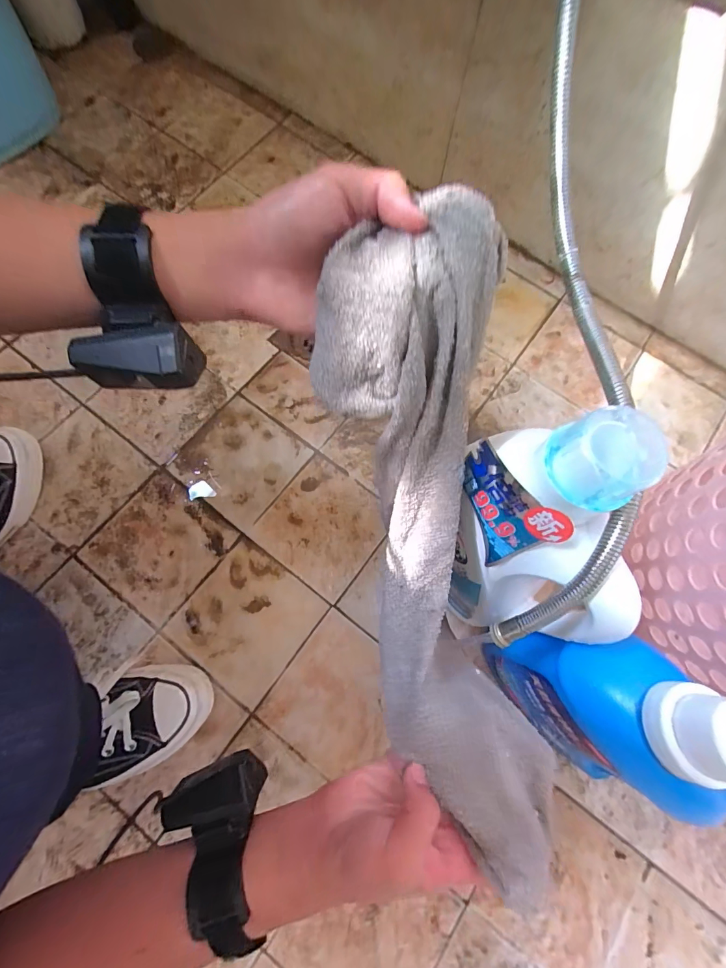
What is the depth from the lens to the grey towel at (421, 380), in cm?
24.7
